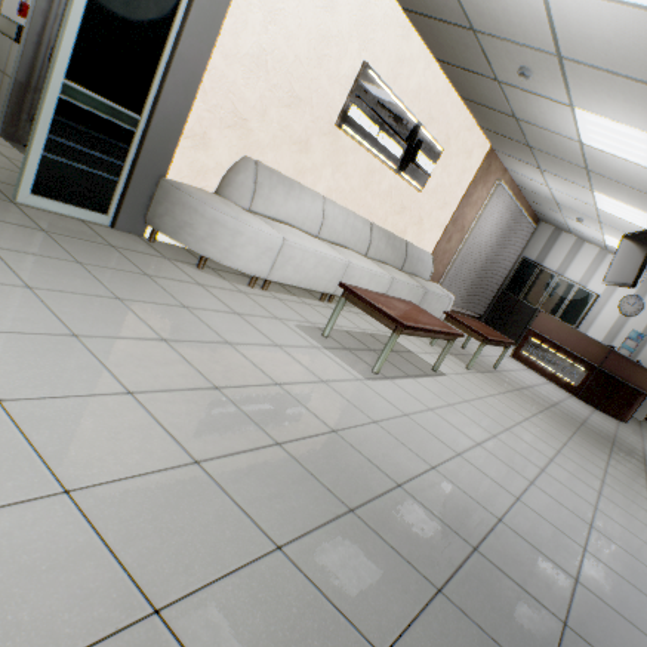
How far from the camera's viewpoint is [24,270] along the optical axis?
2908mm

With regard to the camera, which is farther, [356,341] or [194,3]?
[356,341]

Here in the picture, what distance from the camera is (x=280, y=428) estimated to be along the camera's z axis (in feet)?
8.19

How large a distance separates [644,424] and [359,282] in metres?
9.39

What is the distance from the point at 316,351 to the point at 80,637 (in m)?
2.95

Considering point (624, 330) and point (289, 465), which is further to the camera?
point (624, 330)

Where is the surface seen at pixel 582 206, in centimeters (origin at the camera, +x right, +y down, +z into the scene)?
(514, -228, 908)

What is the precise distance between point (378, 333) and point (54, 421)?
14.1ft

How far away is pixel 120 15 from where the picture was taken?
3.90 m

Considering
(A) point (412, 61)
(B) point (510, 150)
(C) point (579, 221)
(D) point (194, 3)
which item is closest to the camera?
(D) point (194, 3)

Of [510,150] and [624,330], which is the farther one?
[624,330]

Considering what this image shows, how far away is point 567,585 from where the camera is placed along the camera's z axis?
2.27 metres

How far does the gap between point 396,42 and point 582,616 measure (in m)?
6.04

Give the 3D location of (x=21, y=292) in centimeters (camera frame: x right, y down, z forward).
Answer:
(-152, -14, 264)

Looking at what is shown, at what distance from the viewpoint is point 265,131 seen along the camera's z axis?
518 centimetres

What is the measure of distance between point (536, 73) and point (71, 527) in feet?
19.0

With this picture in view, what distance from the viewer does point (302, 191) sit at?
5716 mm

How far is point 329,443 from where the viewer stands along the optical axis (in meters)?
2.58

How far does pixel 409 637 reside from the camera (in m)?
1.52

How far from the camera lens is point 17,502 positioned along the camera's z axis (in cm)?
142

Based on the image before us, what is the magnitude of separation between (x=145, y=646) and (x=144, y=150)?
4.07 metres

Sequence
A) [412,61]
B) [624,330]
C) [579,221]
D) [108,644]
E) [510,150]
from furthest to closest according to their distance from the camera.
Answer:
1. [624,330]
2. [579,221]
3. [510,150]
4. [412,61]
5. [108,644]

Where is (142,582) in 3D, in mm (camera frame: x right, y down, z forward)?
(-500, 732, 1330)
